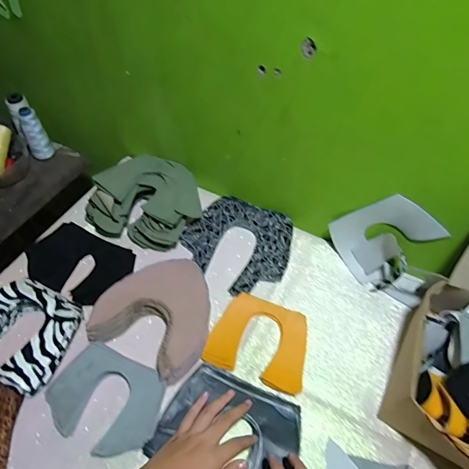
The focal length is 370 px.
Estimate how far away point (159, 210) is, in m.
0.663
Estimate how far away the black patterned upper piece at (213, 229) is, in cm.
68.8
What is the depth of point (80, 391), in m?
0.498
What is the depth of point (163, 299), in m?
0.575
